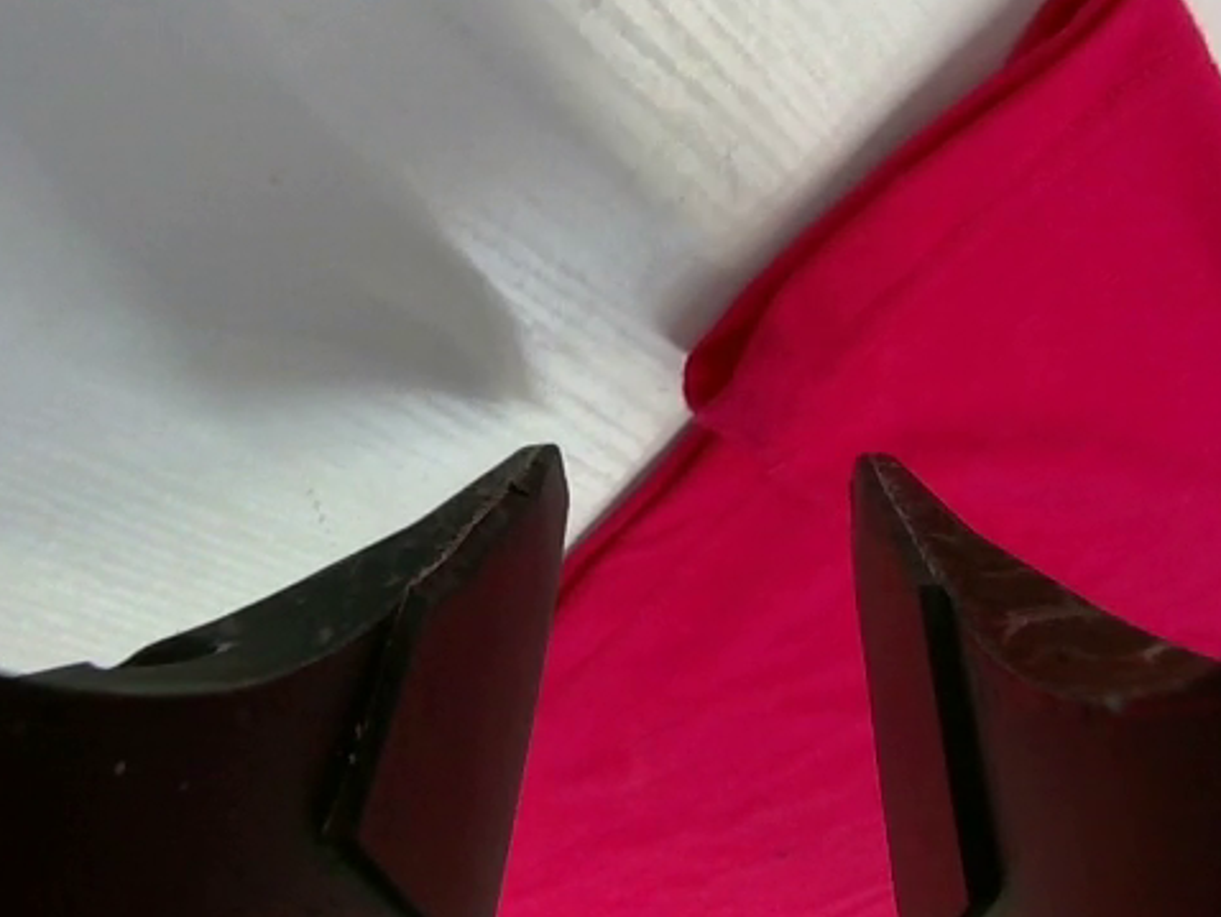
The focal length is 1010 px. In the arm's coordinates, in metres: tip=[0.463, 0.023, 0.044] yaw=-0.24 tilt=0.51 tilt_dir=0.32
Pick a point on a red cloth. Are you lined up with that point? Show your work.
Red cloth: pixel (1069, 310)
Spot straight below the gripper: (646, 384)
Offset right in the picture ~ 0.082 m
Offset up in the picture ~ -0.004 m
Picture right, in the arm's axes = (cos(yaw), sin(yaw)) = (cos(-0.24), sin(-0.24)) = (0.971, -0.238)
Picture up, in the arm's axes = (-sin(yaw), cos(yaw)) = (0.238, 0.971)
Move = offset right * picture right + offset up * picture up = 0.082 * (0.971, -0.238) + (-0.004) * (0.238, 0.971) = (0.079, -0.023) m
Target = tip + move = (0.463, 0.023) + (0.079, -0.023) = (0.542, 0.000) m
Length of the move = sqrt(0.079**2 + (-0.023)**2) = 0.082 m
Lined up (within 0.02 m)? 0.082 >= 0.02, so no
